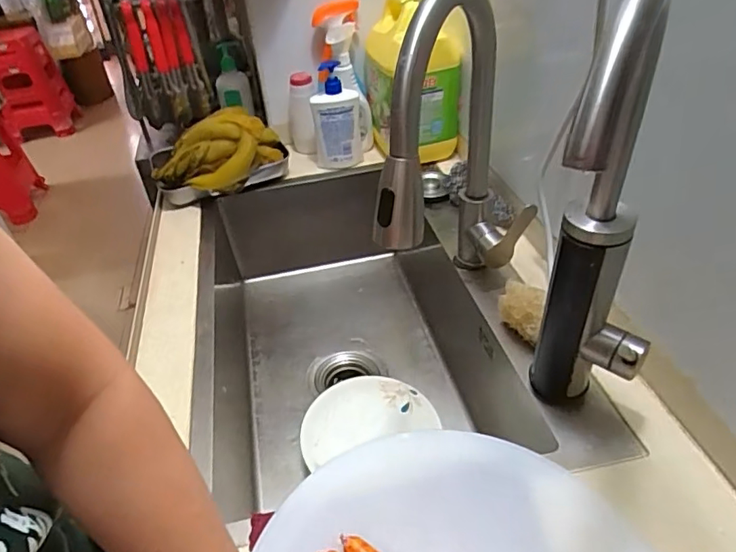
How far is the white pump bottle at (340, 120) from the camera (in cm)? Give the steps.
Endpoints: (332, 70), (338, 170)
Real size: about 18.9 cm
Apparent size = sqrt((338 - 332)^2 + (170 - 70)^2) = 100 px
Focal length: about 530 px
Depth = focal length * real size / apparent size = 530 * 18.9 / 100 = 100.2 cm
